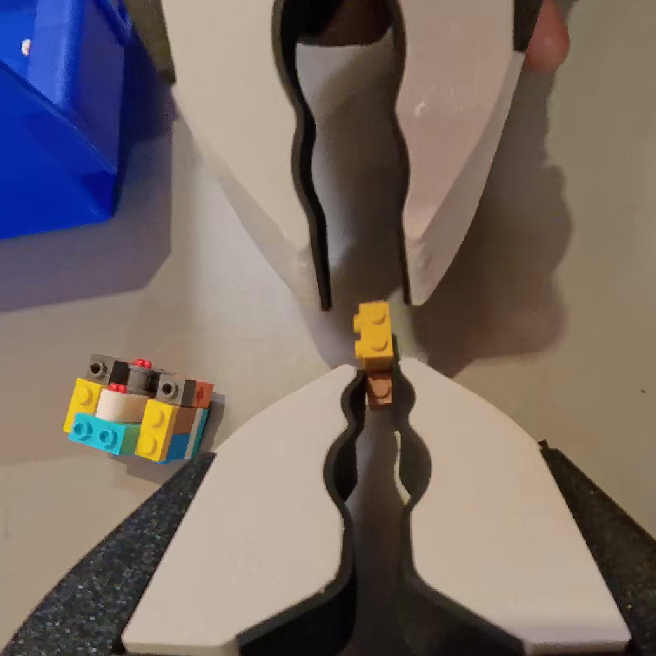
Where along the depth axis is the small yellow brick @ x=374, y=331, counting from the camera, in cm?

13.6 cm

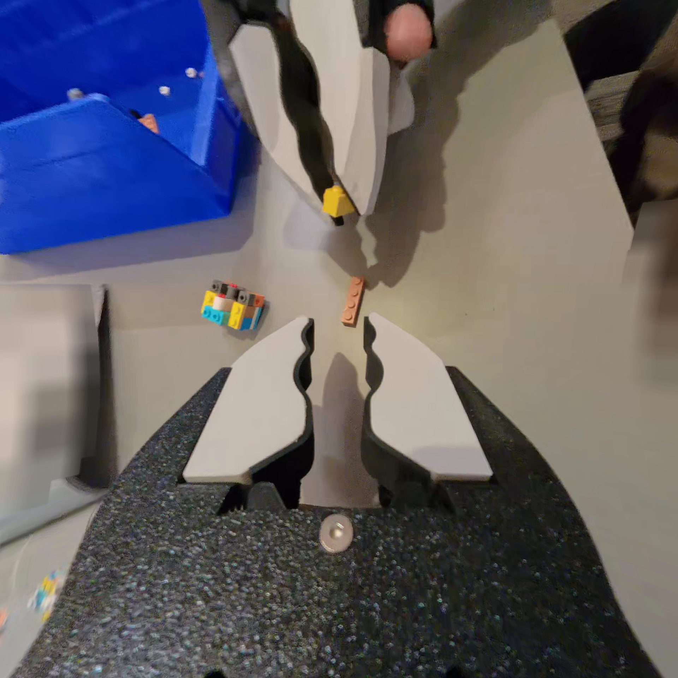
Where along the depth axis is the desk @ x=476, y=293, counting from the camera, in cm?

16.9 cm

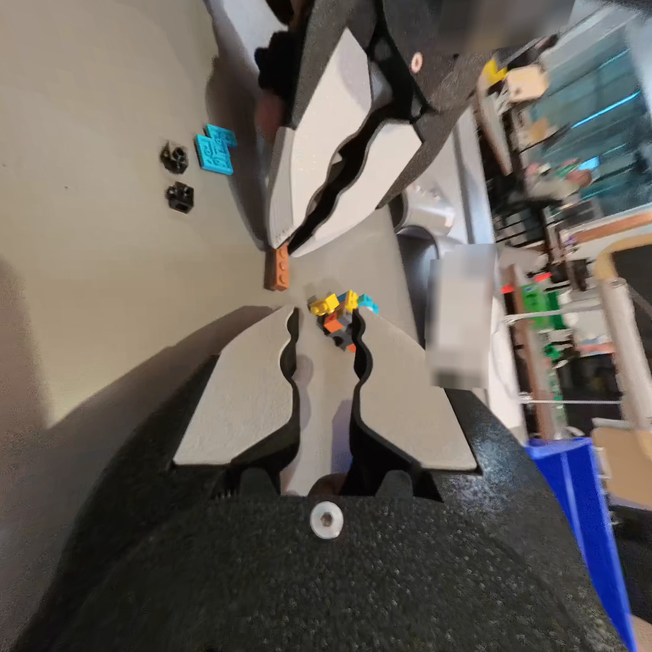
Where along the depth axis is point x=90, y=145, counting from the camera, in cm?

11.1 cm

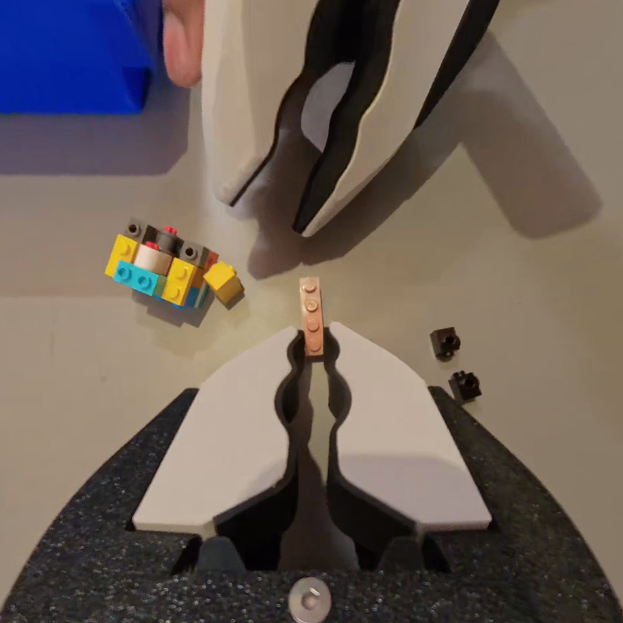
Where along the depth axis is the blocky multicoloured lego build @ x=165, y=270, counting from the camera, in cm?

14.4 cm

